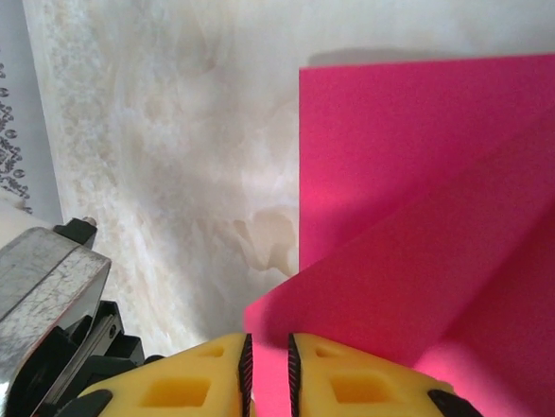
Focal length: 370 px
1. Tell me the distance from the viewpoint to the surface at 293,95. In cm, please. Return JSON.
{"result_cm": 12.0}
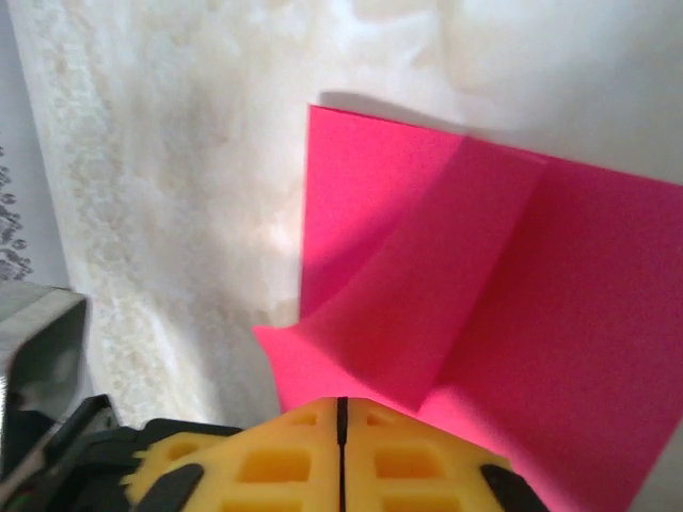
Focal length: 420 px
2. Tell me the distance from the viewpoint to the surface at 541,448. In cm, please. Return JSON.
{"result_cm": 8.3}
